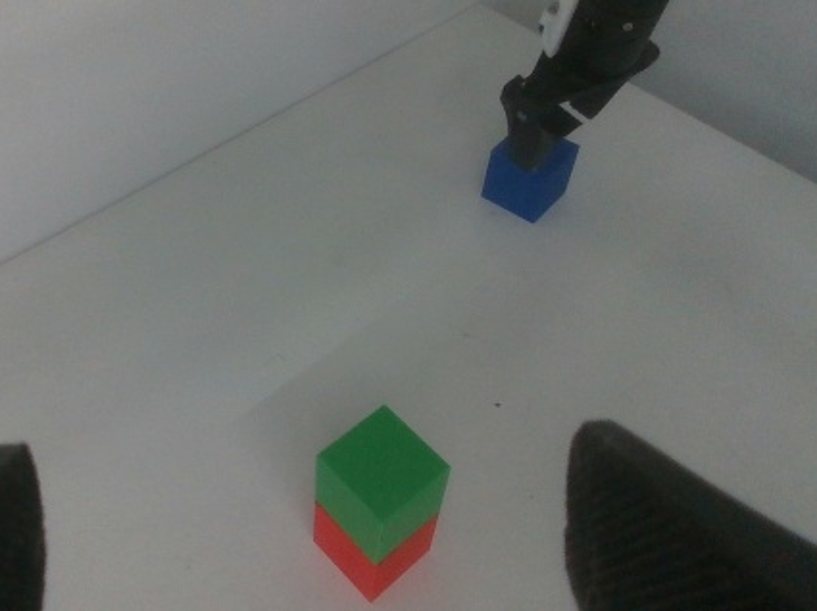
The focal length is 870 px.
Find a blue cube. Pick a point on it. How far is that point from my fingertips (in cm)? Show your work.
Where the fingertips would meet: pixel (319, 490), depth ≈ 11.9 cm
Blue cube: pixel (519, 189), depth ≈ 70.4 cm
Ahead = object depth - fingertip depth = 70.4 - 11.9 = 58.5 cm
Right of the fingertips ≈ 18.0 cm
Down from the fingertips ≈ -10.3 cm
Total distance = √(ahead² + right² + down²) = √(58.5² + 18.0² + (-10.3)²) = 62.1 cm
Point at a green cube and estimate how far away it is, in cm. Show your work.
Location: (383, 475)
Opposite edges: (342, 438), (420, 526)
Apparent size = √((420 - 342)² + (526 - 438)²) = 118 px
Actual size ≈ 6.5 cm
Depth = focal length · actual size / apparent size = 870 · 6.5 / 118 = 47.9 cm
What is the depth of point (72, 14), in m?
0.587
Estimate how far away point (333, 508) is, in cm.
47.2
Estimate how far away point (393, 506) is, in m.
0.430
